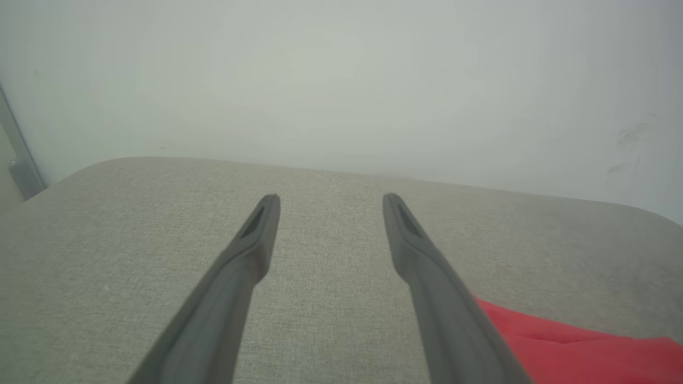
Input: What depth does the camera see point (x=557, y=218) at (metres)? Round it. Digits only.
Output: 0.39
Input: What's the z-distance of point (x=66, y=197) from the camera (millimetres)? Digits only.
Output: 313
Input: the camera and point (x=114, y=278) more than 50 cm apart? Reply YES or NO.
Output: NO
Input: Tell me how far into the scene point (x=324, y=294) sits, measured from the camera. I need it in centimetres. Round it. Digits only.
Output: 23
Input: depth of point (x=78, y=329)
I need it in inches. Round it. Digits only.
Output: 7
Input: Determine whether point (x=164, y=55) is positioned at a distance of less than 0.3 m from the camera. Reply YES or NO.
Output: NO
